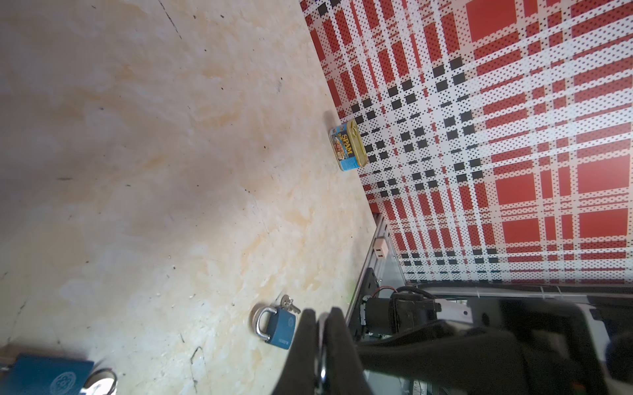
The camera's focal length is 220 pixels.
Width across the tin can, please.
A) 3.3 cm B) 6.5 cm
B
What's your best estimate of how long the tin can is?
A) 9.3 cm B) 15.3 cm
A
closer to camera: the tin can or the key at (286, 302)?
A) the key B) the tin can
A
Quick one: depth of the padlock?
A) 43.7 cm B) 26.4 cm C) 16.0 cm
B
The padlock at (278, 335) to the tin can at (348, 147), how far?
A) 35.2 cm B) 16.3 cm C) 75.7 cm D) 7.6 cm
A
